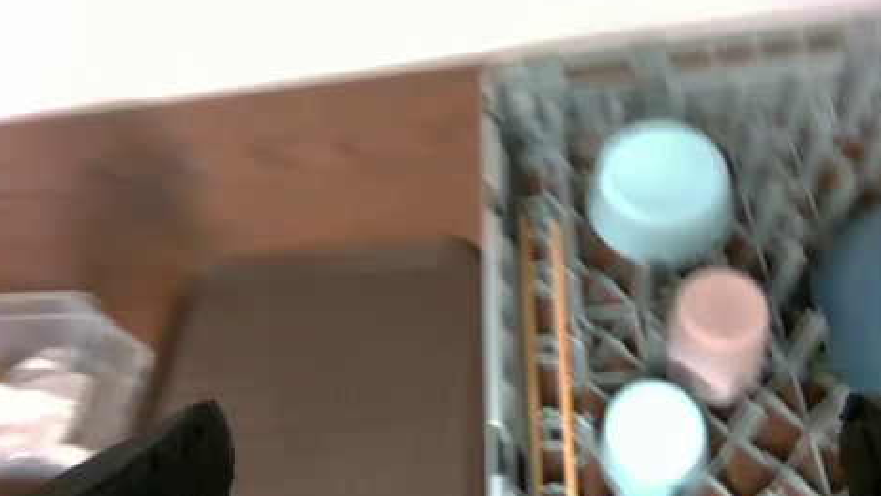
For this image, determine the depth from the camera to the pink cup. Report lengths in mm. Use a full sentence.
The camera sees the pink cup at a depth of 397mm.

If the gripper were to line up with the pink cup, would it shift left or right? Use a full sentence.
To reach the pink cup, the hand has to go right.

